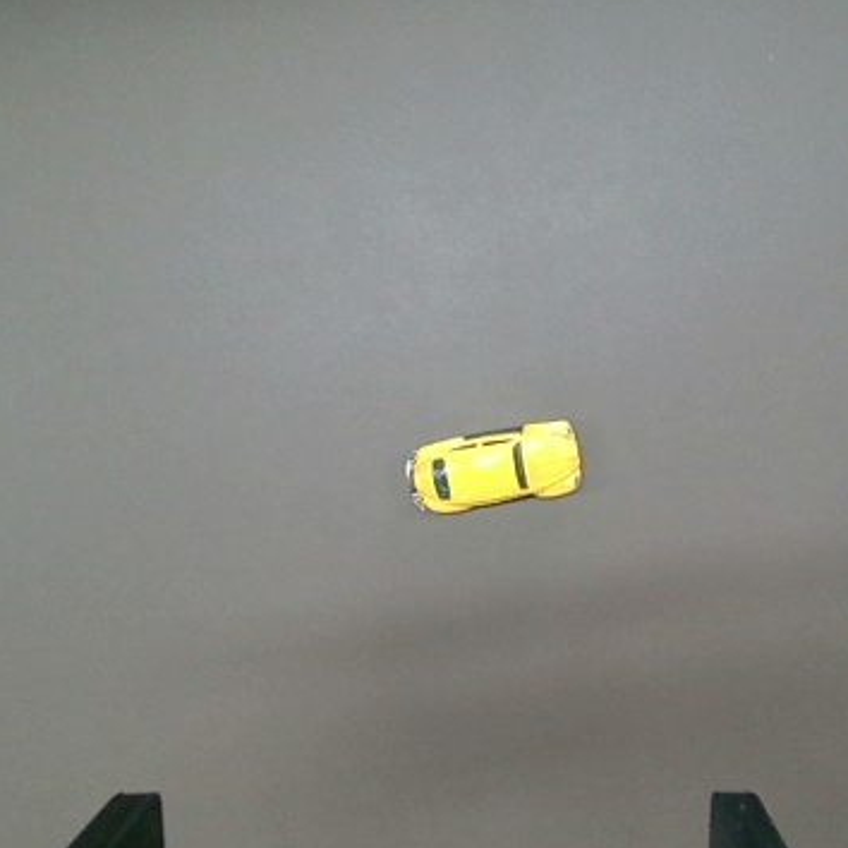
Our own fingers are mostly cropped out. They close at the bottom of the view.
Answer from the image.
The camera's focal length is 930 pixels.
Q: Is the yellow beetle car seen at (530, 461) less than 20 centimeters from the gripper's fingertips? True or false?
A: False.
